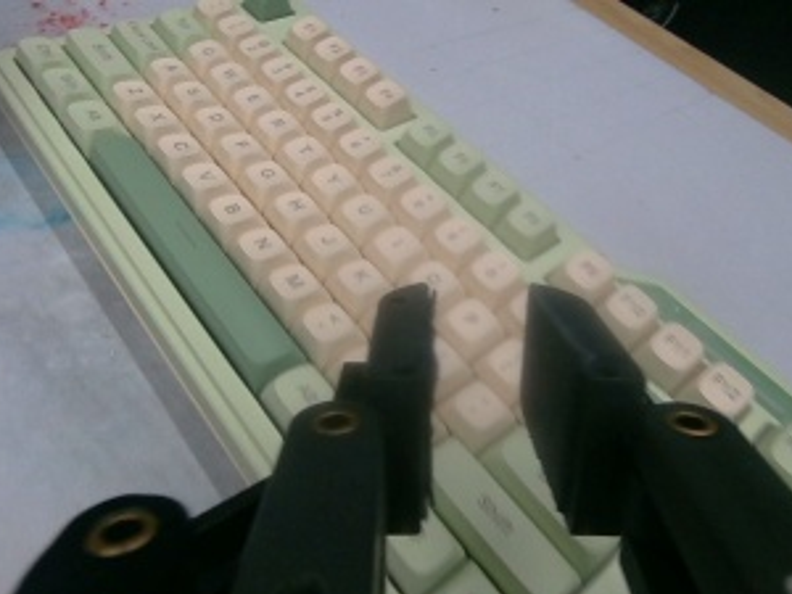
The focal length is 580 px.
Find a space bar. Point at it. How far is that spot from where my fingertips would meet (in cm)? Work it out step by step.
Where the fingertips would meet: pixel (477, 350), depth ~ 11.2 cm
Space bar: pixel (260, 349), depth ~ 16.4 cm
Ahead = object depth - fingertip depth = 16.4 - 11.2 = 5.2 cm
Right of the fingertips ~ -5.8 cm
Down from the fingertips ~ 0.3 cm
Straight-line distance = sqrt(ahead**2 + right**2 + down**2) = sqrt(5.2**2 + (-5.8)**2 + 0.3**2) = 7.8 cm
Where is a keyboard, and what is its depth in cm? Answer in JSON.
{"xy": [275, 191], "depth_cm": 20.4}
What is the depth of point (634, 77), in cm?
37.5
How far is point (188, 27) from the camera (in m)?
0.251
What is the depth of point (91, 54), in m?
0.230
